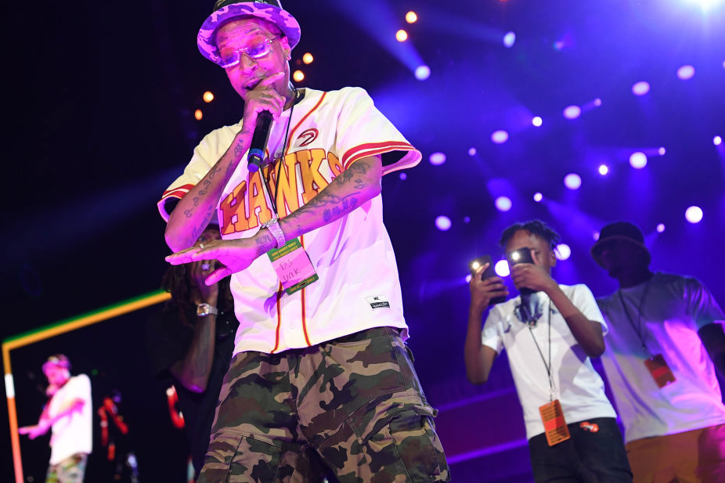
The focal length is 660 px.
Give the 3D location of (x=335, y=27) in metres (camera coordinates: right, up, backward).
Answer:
(-0.20, 1.62, -4.94)

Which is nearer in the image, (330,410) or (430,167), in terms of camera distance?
(330,410)

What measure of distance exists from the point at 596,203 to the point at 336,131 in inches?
147

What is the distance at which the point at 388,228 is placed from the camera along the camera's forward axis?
5.23 metres

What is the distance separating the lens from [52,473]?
19.8 feet

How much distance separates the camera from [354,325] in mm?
1532

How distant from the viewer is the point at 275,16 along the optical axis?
1872mm

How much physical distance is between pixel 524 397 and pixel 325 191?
2.25 m

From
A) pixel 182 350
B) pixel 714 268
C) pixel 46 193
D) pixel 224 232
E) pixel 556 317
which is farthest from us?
pixel 46 193

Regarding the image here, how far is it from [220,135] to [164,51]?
3439mm

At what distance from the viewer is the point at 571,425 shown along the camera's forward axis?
3.21 metres

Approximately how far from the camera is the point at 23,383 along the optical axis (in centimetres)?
641

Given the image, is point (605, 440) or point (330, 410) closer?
point (330, 410)

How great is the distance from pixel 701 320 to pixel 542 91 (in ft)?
6.99

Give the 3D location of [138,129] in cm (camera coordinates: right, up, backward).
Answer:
(-183, 91, -533)

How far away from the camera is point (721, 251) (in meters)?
4.79

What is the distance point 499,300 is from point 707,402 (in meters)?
1.17

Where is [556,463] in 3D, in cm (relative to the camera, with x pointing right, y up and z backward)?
(92, -106, -314)

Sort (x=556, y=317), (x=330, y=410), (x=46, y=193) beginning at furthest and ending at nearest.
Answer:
(x=46, y=193)
(x=556, y=317)
(x=330, y=410)

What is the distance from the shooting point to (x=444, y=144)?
203 inches

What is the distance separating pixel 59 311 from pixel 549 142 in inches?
185

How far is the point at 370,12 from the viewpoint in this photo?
4.88 metres

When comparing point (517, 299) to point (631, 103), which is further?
point (631, 103)
